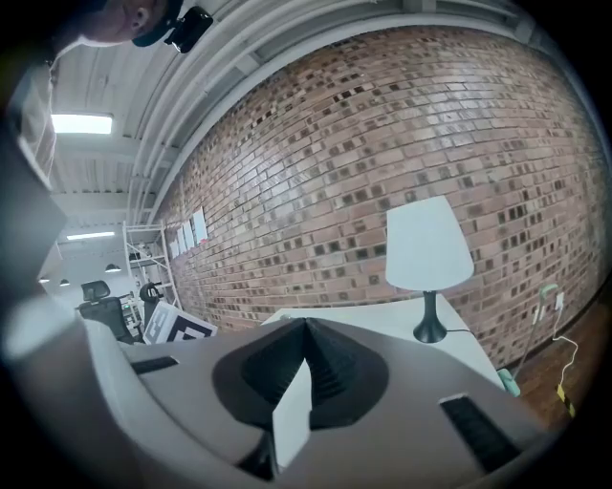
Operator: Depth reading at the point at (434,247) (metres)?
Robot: 0.214
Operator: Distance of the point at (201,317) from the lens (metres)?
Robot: 1.325
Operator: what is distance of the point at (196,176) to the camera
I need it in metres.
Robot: 1.062
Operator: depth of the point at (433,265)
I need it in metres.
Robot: 0.208
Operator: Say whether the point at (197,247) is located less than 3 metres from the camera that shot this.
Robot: Yep.
